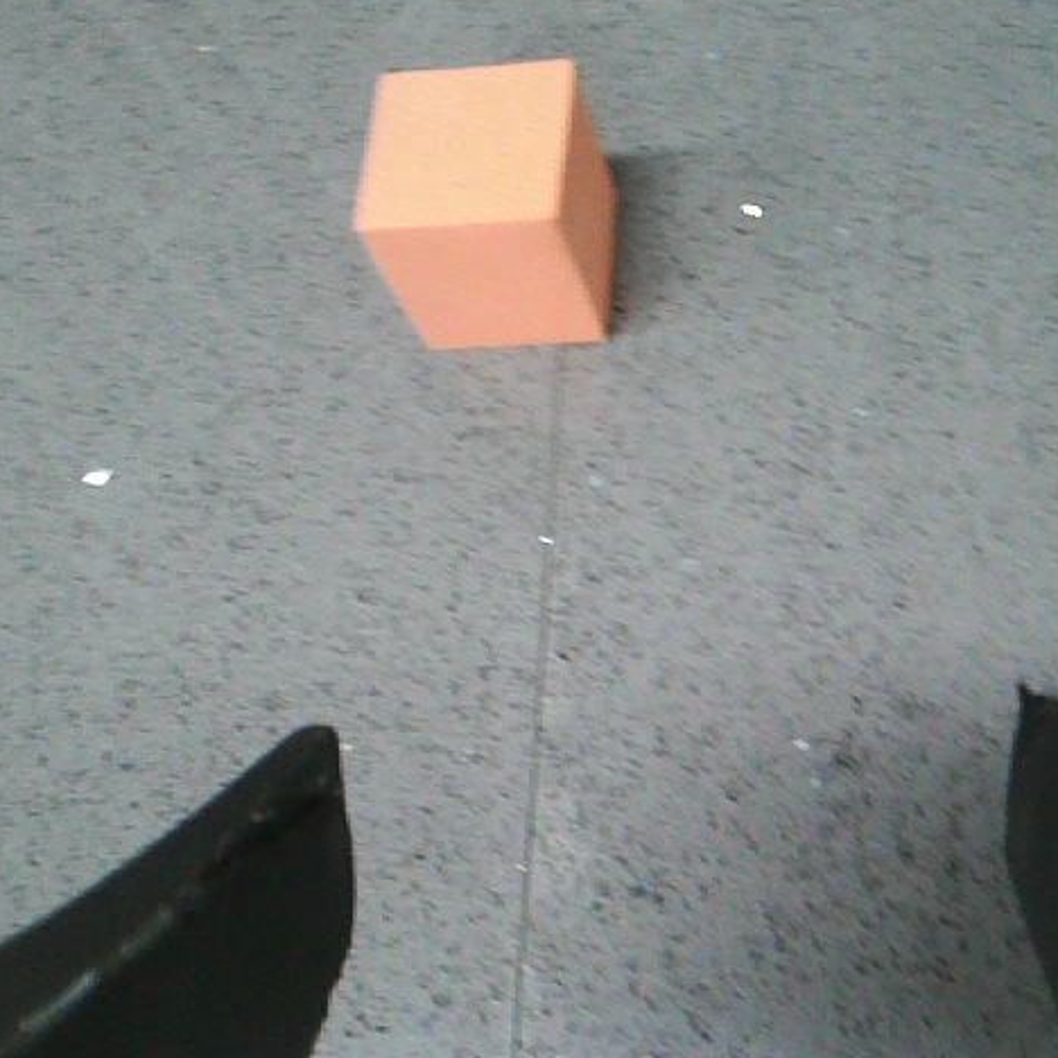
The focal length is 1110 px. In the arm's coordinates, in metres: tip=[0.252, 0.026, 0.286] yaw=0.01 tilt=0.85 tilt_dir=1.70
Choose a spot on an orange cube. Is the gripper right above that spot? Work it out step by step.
Orange cube: pixel (487, 188)
Spot straight below the gripper: (786, 959)
Gap right in the image ≈ -0.068 m
Gap up in the image ≈ 0.199 m
Image right, in the arm's axes = (cos(yaw), sin(yaw)) = (cos(0.01), sin(0.01)) = (1.000, 0.010)
Image up, in the arm's axes = (-sin(yaw), cos(yaw)) = (-0.010, 1.000)
Move = gap right × image right + gap up × image up = -0.068 × (1.000, 0.010) + 0.199 × (-0.010, 1.000) = (-0.070, 0.198) m
Goal = tip + move = (0.252, 0.026) + (-0.070, 0.198) = (0.182, 0.224) m
Length of the move = √((-0.070)² + 0.198²) = 0.210 m
Lined up (within 0.02 m)? 0.210 ≥ 0.02, so no
